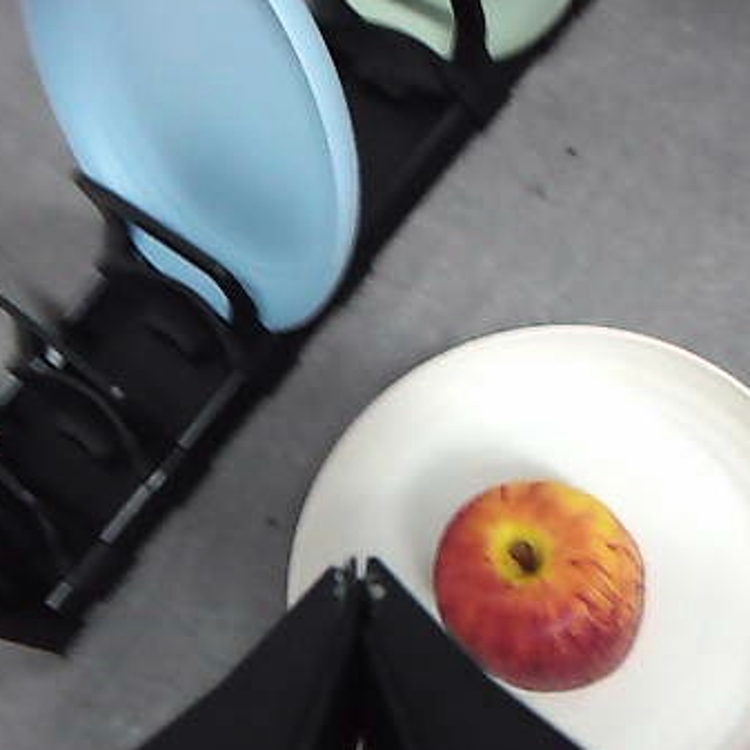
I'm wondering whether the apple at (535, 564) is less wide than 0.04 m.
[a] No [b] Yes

a

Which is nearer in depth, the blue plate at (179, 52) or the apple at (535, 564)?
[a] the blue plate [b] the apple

b

